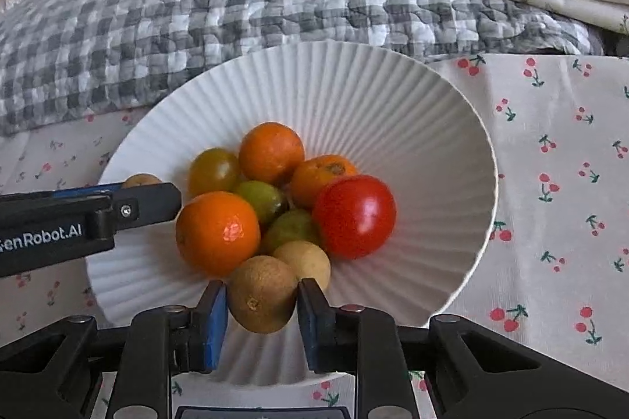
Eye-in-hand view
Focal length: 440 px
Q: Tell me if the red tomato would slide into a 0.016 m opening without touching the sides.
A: no
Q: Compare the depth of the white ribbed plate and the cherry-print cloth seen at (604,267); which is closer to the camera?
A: the cherry-print cloth
